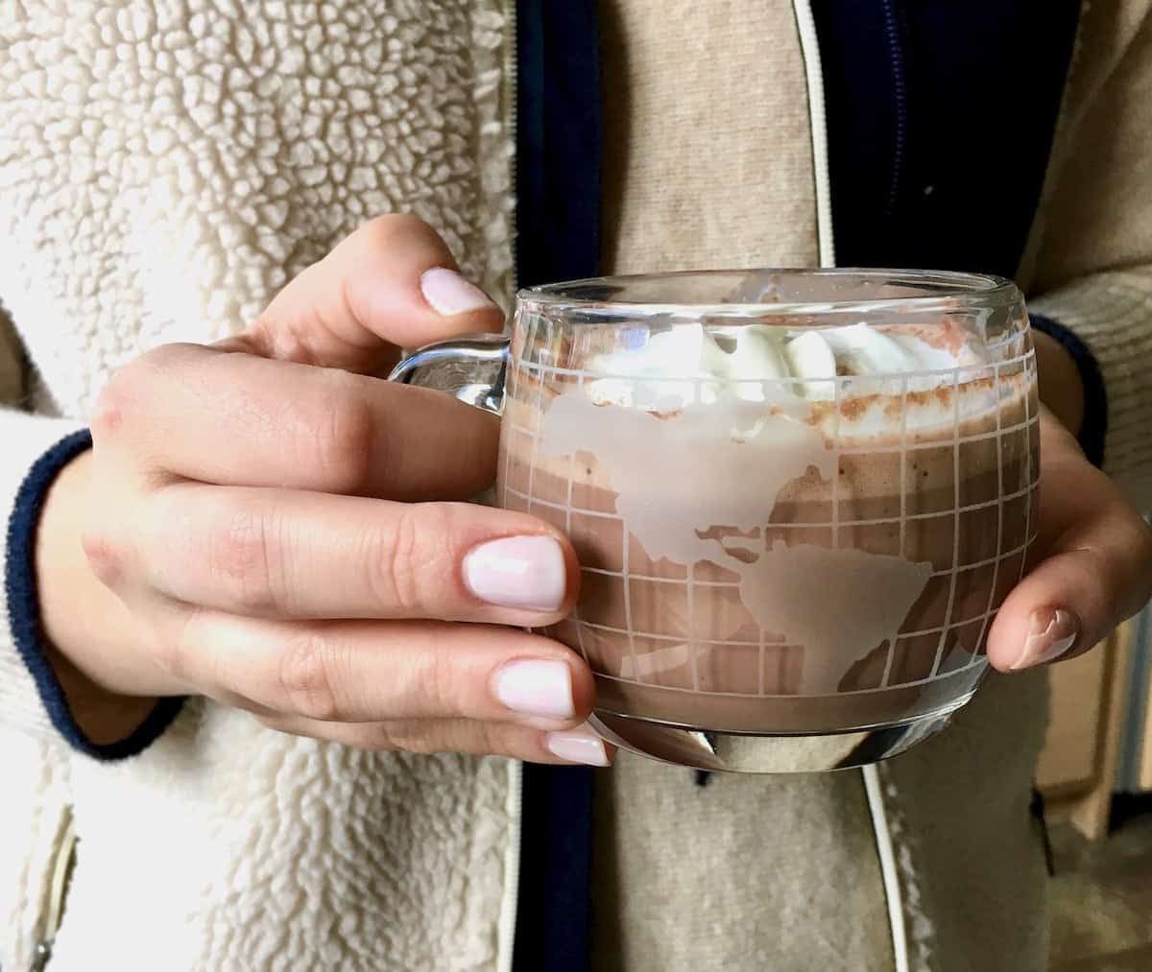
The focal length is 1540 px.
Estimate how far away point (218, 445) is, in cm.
25.7
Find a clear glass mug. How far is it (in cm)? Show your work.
Pixel: (770, 495)
Opposite edges: (420, 352), (1000, 597)
Size in the image = √((1000 − 420)² + (597 − 352)²) = 630 px
Physical size ≈ 10.1 cm
Depth = focal length × physical size / size in the image = 1540 × 10.1 / 630 = 24.7 cm
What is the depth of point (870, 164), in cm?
36.2
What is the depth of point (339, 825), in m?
0.345
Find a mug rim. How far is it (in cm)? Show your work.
Pixel: (924, 302)
Opposite edges: (516, 298), (1018, 288)
Size in the image = √((1018 − 516)² + (298 − 288)²) = 502 px
Physical size ≈ 8.2 cm
Depth = focal length × physical size / size in the image = 1540 × 8.2 / 502 = 25.2 cm
